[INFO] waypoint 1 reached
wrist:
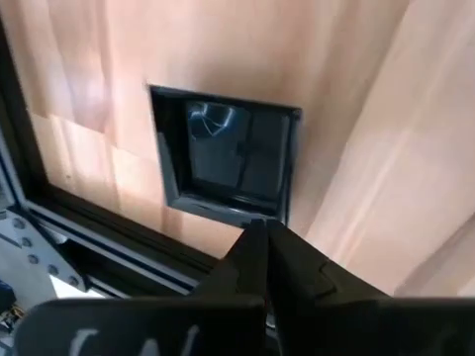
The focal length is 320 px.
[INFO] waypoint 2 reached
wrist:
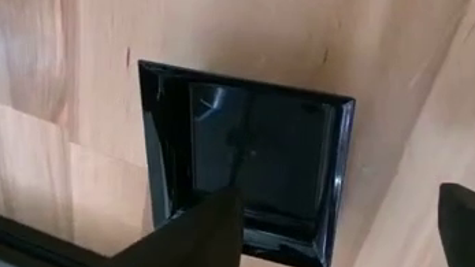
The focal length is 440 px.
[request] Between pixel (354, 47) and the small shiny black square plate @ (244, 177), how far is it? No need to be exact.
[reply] 2 inches
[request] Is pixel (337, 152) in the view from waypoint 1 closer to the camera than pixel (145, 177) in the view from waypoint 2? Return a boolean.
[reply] true
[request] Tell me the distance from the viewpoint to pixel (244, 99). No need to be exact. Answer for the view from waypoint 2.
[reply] 5 inches
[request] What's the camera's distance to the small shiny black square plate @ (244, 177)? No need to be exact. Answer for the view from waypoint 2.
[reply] 6 inches
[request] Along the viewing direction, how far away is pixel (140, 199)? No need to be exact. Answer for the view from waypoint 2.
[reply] 7 inches
